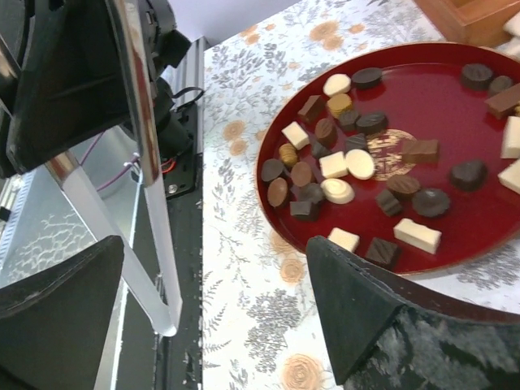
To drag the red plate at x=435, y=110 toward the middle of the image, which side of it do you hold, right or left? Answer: Left.
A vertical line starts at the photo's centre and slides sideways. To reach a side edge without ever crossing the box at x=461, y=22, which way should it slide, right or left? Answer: Left.
